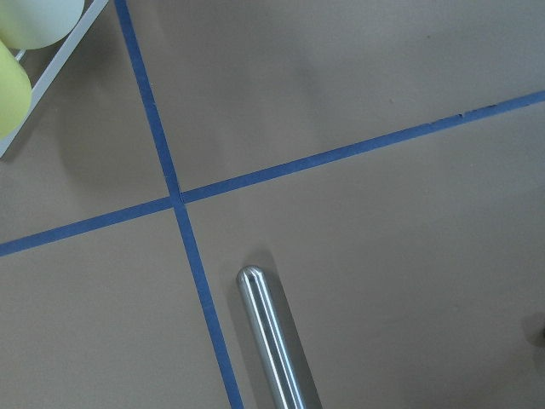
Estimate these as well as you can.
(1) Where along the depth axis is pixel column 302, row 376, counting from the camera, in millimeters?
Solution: around 331 millimeters
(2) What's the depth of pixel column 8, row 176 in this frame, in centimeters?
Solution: around 32.0 centimeters
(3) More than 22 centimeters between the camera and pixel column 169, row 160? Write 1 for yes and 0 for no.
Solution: 1
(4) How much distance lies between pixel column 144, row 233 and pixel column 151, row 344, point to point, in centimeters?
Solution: around 9.1 centimeters
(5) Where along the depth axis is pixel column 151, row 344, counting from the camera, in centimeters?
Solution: around 32.2 centimeters
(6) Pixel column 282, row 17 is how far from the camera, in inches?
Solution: around 13.8 inches
